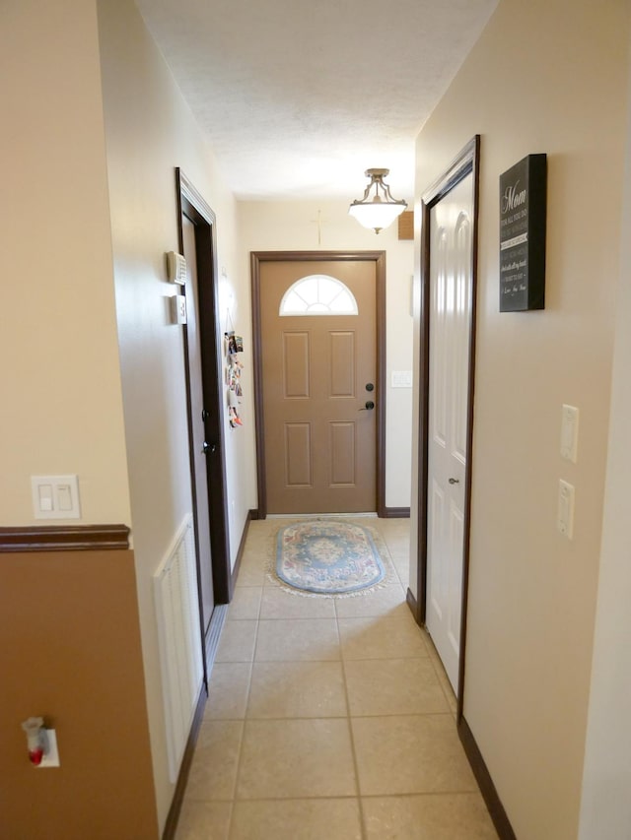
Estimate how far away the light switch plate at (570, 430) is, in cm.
114.6
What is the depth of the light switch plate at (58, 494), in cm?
134.4
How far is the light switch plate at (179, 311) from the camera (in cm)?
189.9
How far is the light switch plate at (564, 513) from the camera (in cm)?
117.7
